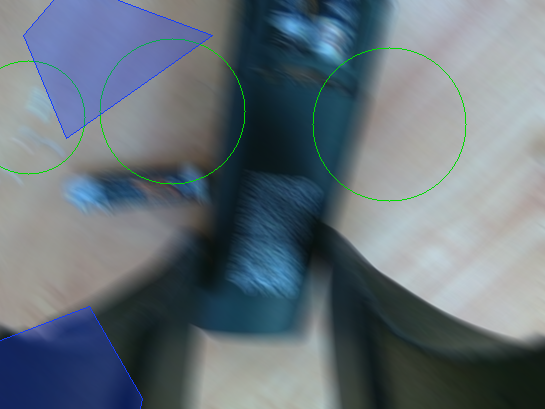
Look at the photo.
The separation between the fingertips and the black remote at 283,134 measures 4 cm.
